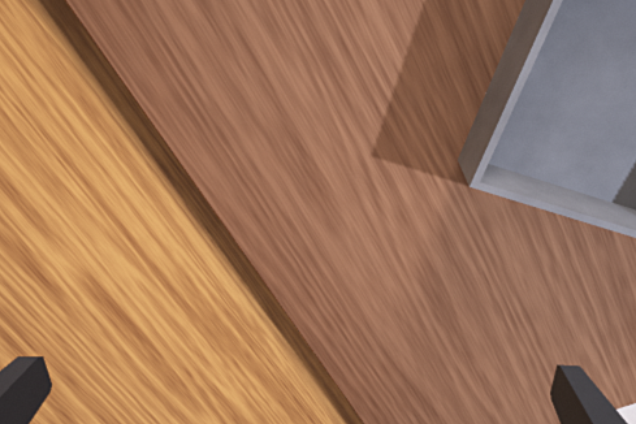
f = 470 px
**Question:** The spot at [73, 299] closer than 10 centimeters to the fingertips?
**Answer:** no

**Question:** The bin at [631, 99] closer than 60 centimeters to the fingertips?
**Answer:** yes

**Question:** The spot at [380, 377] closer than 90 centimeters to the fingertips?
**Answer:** yes

